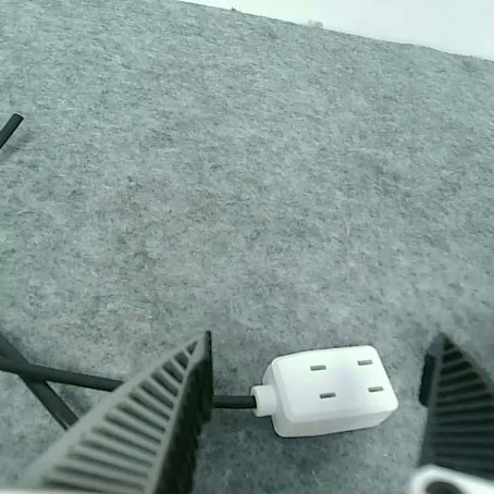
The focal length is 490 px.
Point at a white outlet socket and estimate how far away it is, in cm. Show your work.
Position in the image: (331, 390)
Endpoints: (255, 402), (388, 381)
Size in pixels = √((388 - 255)² + (402 - 381)²) = 135 px
Physical size ≈ 5.5 cm
Distance from the camera = focal length × physical size / size in pixels = 490 × 5.5 / 135 = 20.0 cm
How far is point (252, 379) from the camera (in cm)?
20.6
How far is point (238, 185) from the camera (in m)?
0.279
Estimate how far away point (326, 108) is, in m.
0.355
